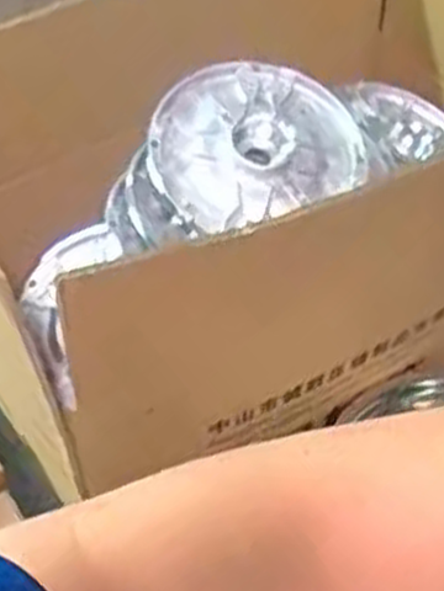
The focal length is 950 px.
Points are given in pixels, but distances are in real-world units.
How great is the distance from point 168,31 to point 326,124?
0.686 feet

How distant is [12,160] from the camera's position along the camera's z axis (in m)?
0.785

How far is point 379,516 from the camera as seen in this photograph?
31.4 cm

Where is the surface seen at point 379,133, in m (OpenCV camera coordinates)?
(0.111, -0.113, 0.684)

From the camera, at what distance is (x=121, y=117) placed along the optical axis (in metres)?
0.817

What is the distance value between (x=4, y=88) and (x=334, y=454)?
50.9 cm

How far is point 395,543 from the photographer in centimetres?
31.6

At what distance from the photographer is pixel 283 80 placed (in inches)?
25.35

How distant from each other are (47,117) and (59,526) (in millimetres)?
524

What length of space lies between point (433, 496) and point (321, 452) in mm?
41

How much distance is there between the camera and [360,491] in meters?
0.316

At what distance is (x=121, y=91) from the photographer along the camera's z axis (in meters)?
0.801

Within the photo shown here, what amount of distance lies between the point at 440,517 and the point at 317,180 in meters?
0.328

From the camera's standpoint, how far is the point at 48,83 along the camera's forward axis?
0.758 meters

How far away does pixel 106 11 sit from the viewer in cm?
74.6

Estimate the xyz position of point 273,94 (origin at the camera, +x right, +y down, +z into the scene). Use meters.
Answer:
(0.034, -0.130, 0.639)

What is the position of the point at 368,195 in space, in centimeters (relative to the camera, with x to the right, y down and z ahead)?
(8.8, -6.0, 58.1)
